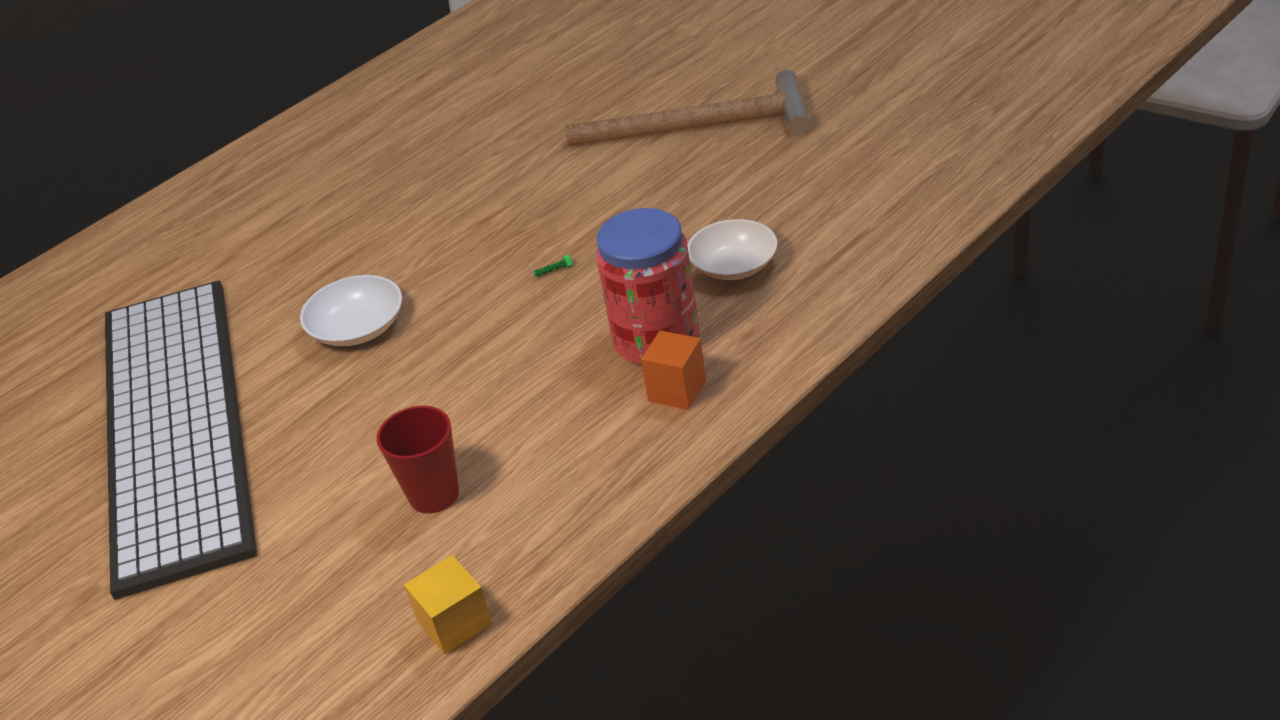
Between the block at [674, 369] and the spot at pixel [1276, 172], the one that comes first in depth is the block at [674, 369].
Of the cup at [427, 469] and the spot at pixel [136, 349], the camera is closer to the cup at [427, 469].
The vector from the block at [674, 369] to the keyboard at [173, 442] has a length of 1.6 feet.
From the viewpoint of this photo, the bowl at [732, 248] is 5.2 feet away.
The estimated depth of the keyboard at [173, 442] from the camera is 4.7 feet.
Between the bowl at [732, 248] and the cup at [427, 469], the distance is 1.5 feet.
